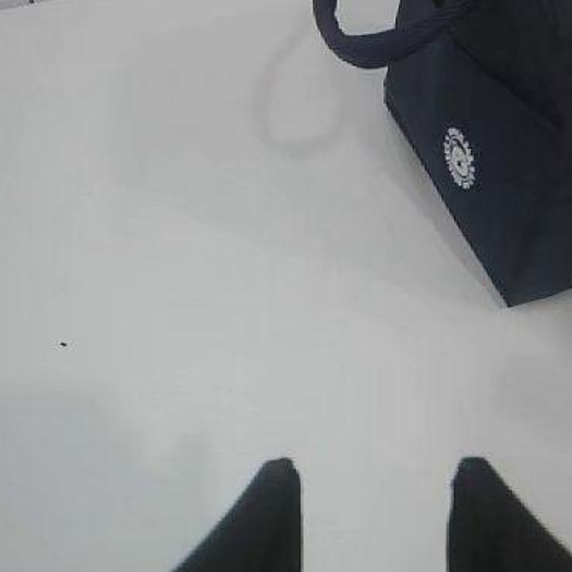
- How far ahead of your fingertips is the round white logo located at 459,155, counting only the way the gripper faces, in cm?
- ~33.2 centimeters
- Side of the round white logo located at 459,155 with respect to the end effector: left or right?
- Right
